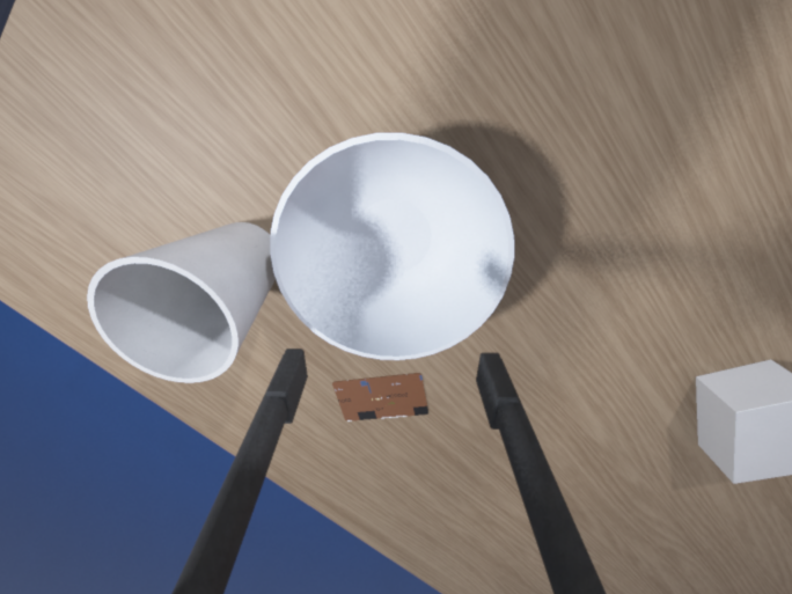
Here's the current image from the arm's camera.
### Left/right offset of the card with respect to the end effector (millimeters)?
left 8

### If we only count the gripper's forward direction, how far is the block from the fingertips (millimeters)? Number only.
84

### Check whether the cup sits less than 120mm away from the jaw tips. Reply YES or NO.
NO.

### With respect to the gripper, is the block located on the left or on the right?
right

